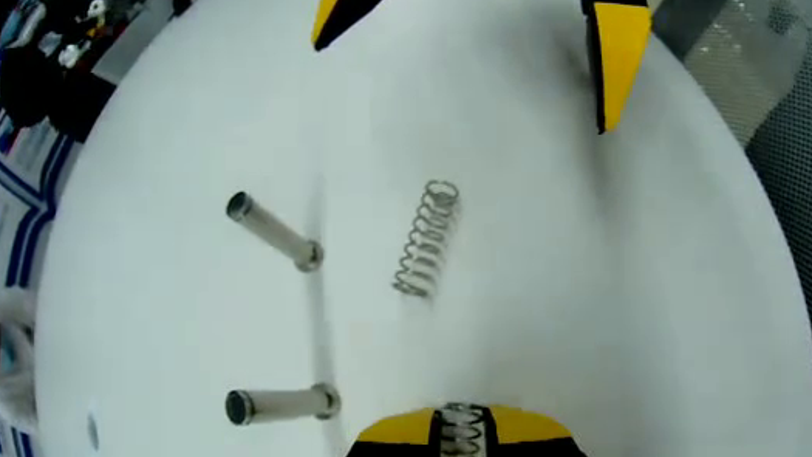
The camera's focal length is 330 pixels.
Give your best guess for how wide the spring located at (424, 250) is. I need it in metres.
0.018m
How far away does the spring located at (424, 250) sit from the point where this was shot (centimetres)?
14.2cm
